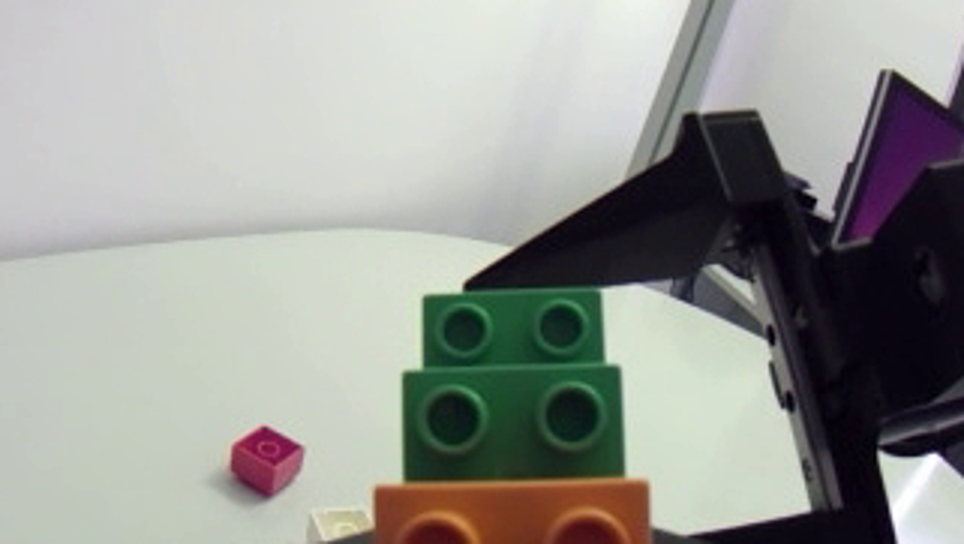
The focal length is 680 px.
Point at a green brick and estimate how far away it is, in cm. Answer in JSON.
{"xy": [515, 422], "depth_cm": 9.6}
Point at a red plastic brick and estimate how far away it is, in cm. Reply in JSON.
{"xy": [265, 455], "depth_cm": 37.2}
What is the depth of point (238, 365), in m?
0.480
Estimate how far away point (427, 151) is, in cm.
93.4
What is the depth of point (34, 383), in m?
0.370
